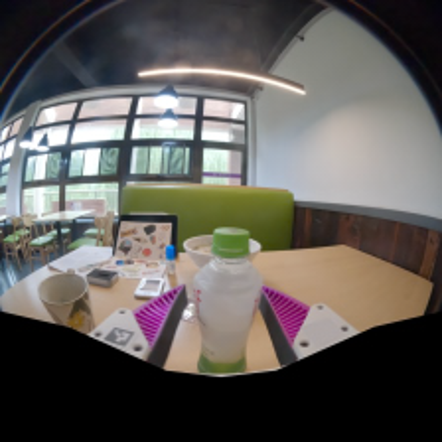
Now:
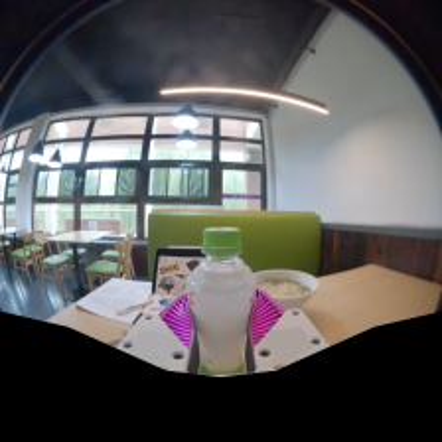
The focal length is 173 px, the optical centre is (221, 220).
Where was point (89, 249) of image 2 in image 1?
[73, 229]
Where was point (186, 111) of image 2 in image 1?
[167, 91]
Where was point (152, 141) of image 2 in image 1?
[137, 120]
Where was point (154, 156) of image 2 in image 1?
[139, 136]
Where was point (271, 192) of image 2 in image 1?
[251, 171]
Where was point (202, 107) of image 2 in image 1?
[185, 87]
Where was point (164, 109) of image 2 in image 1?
[148, 90]
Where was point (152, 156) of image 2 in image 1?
[136, 136]
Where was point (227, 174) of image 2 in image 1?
[211, 154]
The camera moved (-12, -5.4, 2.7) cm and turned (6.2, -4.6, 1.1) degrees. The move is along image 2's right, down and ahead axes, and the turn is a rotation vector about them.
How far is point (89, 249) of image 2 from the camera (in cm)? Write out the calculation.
Same point in image 1: (73, 229)
Lens distortion: too large to triangulate
Depth: about 207.8 cm
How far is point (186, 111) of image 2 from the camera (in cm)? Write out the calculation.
Same point in image 1: (167, 91)
Lens distortion: too large to triangulate
Depth: about 169.9 cm
